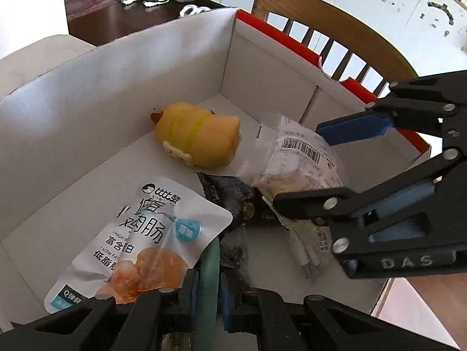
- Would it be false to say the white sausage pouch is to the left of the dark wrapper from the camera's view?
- No.
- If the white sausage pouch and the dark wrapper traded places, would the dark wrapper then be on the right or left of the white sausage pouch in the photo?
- Left.
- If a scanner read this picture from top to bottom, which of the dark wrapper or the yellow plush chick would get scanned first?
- The yellow plush chick.
